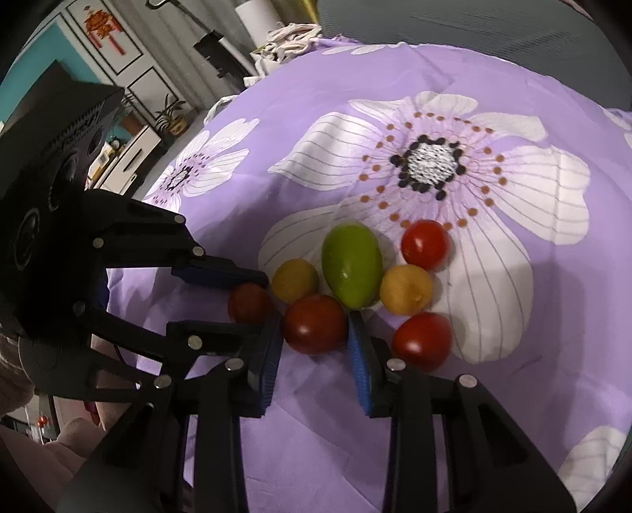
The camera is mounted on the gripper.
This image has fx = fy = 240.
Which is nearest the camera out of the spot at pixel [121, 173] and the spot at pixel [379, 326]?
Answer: The spot at pixel [379, 326].
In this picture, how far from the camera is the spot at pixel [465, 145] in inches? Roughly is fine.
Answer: 5 in.
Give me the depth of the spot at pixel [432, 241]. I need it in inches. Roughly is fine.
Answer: 4 in.
